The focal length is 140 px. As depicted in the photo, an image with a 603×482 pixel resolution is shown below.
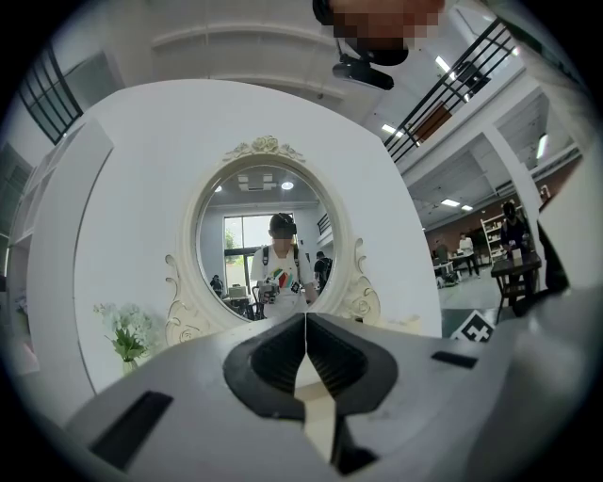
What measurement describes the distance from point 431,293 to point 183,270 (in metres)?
1.106

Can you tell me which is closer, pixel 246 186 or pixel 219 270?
pixel 219 270

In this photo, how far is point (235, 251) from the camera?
417 mm

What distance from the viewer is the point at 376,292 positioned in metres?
0.460

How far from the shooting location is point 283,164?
1.682 ft

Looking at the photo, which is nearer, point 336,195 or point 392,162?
point 336,195

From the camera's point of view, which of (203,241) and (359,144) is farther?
(359,144)

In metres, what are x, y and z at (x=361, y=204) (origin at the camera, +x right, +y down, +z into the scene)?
(0.242, -0.160, 0.561)

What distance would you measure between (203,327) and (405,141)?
377.8cm

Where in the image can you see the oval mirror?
(267, 240)

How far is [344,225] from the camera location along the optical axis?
0.477 m

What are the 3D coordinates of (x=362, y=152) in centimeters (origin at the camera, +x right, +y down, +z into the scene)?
(34.5, -53.0, 72.0)

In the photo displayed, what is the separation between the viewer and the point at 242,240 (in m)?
0.435

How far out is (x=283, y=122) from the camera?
0.571 m

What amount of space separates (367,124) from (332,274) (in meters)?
5.139

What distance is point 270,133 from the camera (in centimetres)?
51.8

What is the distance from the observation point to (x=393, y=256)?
0.551m

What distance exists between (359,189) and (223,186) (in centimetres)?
55.4
